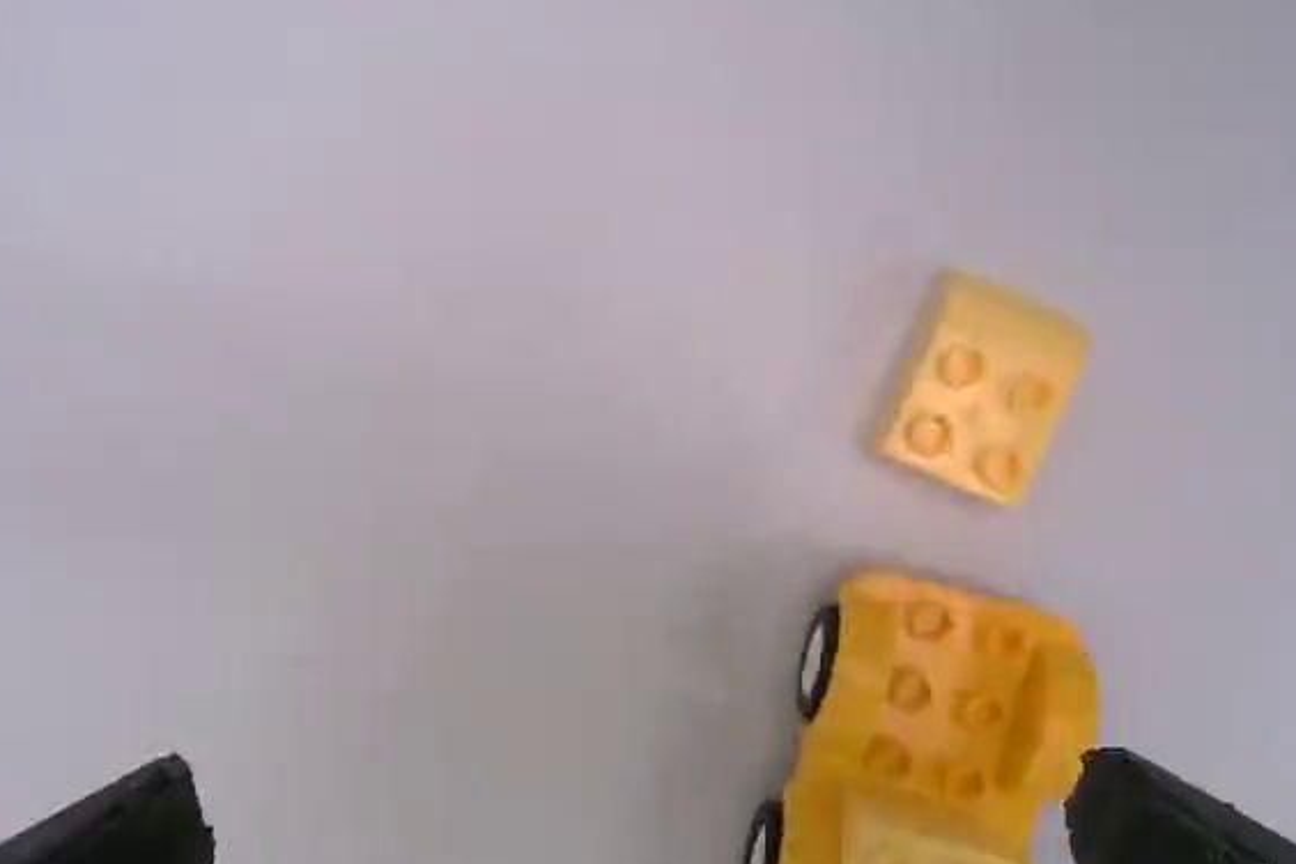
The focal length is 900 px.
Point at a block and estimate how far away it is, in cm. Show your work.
Location: (989, 378)
Edges: (945, 482), (1021, 298)
Span in pixels = √((1021 − 945)² + (482 − 298)²) = 199 px
Real span ≈ 4.4 cm
Depth = focal length × real span ÷ span in pixels = 900 × 4.4 ÷ 199 = 19.9 cm
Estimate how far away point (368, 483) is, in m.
0.22
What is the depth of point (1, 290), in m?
0.22
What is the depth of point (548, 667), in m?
0.22
